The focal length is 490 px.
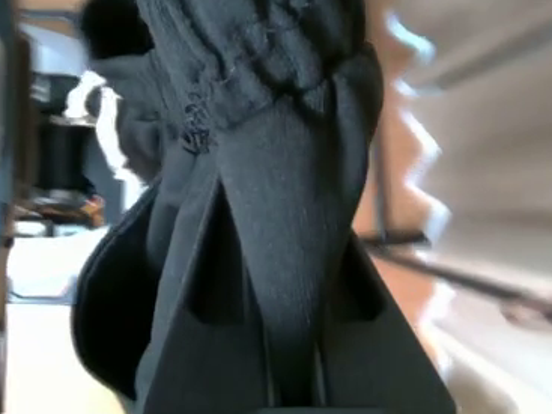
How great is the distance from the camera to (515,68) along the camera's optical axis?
0.882 meters

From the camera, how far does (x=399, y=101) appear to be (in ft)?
4.308

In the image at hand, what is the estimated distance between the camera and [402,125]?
1311 mm

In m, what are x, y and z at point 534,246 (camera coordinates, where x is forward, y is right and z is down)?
(0.902, 0.458, 0.069)

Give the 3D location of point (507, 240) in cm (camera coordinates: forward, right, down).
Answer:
(98.9, 45.2, 6.4)

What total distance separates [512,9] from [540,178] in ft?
1.032

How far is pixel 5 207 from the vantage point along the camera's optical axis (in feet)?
1.176

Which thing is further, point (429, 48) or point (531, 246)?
point (429, 48)

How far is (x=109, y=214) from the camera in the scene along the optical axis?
3.170 feet

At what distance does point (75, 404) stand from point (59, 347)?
155 millimetres

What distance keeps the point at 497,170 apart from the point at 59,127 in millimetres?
905

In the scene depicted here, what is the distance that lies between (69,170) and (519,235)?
908 mm

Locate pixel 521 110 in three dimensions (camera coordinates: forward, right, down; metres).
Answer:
(0.932, 0.454, -0.180)

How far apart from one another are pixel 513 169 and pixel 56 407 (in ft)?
3.929

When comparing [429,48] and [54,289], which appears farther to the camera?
[429,48]

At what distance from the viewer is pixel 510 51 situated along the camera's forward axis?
89.4cm

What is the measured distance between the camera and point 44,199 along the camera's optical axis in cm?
98.6

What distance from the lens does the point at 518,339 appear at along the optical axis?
1.000 m

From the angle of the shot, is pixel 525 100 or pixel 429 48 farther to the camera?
pixel 429 48

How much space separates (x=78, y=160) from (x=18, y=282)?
0.912 feet

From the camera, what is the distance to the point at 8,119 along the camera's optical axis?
361mm
